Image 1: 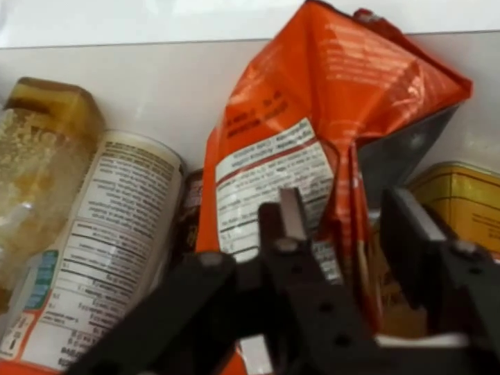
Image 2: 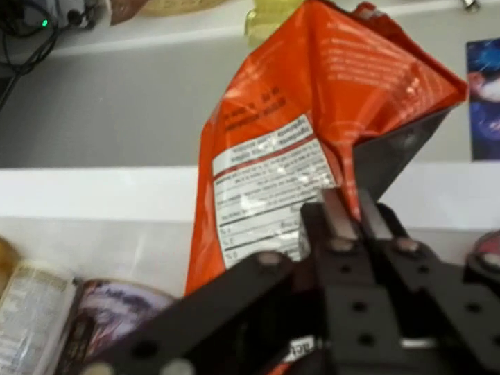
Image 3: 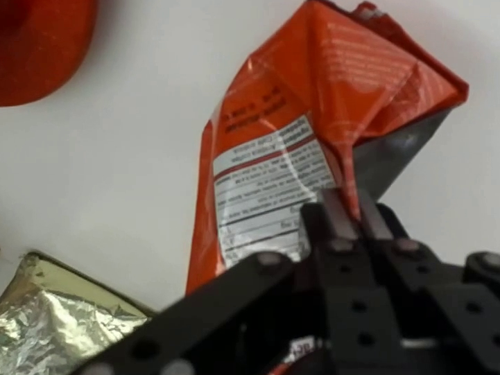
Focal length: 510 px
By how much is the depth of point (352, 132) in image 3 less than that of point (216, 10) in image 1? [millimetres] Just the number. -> 52
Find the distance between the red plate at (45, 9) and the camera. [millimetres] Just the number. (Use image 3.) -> 245
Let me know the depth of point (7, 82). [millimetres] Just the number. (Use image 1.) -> 263
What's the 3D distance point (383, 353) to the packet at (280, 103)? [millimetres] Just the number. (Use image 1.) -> 119
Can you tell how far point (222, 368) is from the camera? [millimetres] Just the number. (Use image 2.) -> 102
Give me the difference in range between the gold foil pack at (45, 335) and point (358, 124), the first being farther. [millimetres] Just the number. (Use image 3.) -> 285
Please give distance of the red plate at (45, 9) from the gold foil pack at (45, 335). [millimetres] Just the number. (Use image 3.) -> 300
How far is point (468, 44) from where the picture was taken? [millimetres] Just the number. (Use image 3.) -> 197
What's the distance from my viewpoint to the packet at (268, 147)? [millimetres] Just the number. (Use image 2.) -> 172
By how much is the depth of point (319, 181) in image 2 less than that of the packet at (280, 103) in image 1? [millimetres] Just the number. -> 25
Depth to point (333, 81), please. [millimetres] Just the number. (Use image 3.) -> 160
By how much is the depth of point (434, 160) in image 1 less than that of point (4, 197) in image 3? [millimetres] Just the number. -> 192
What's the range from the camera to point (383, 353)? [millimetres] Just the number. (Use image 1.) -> 86
